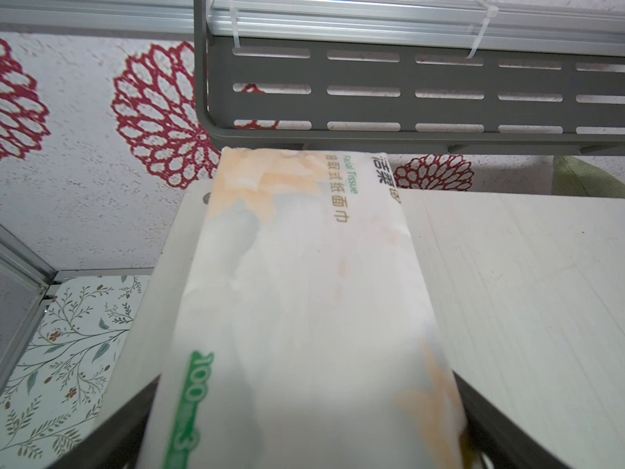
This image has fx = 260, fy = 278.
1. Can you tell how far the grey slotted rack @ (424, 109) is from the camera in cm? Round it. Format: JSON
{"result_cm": 25}
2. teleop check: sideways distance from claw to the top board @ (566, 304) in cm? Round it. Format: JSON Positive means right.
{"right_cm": 14}
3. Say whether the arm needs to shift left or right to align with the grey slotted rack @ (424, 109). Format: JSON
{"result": "right"}
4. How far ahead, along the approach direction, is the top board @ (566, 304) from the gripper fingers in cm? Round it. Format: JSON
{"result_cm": 5}
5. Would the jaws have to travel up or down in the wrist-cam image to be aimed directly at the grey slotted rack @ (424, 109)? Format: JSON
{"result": "up"}
